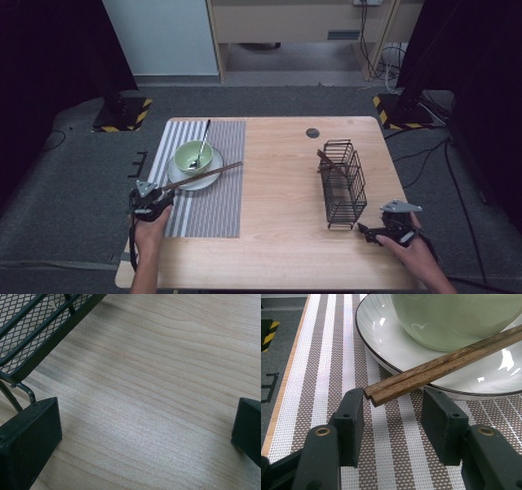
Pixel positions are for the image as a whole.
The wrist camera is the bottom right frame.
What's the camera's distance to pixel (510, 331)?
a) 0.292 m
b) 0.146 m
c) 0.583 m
b)
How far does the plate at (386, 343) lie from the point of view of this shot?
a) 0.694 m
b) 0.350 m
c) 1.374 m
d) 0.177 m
d)
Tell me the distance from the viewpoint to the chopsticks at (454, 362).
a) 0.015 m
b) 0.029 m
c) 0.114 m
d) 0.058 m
c)
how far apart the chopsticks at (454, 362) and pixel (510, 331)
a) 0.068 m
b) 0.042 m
a)
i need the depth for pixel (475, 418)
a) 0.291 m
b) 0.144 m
b)
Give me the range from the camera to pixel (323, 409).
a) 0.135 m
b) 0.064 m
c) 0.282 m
a)
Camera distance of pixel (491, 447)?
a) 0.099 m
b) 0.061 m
b)
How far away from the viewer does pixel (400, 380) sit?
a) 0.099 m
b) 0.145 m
a)
